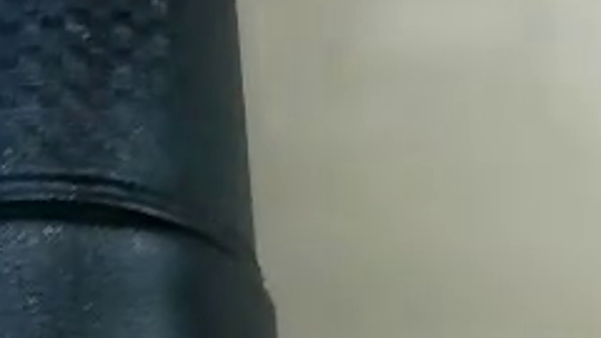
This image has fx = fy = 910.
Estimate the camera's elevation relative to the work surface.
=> The camera is at 18.4 cm.
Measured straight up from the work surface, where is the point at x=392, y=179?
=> Its height is 0.0 cm.
